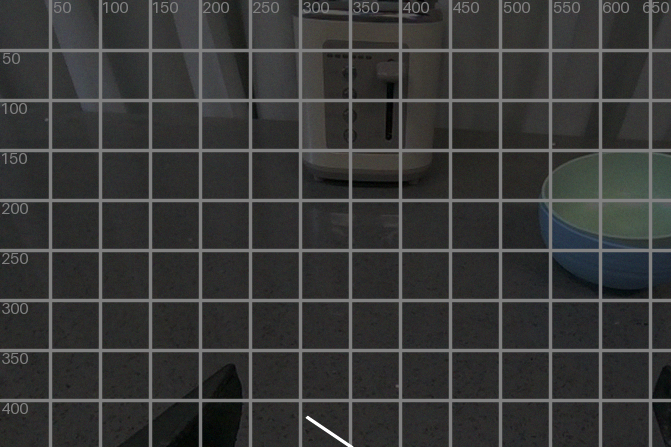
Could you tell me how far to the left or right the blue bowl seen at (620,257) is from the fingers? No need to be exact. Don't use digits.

Sixteen centimetres right.

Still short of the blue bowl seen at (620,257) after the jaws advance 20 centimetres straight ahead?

Yes.

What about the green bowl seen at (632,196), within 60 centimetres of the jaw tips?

Yes.

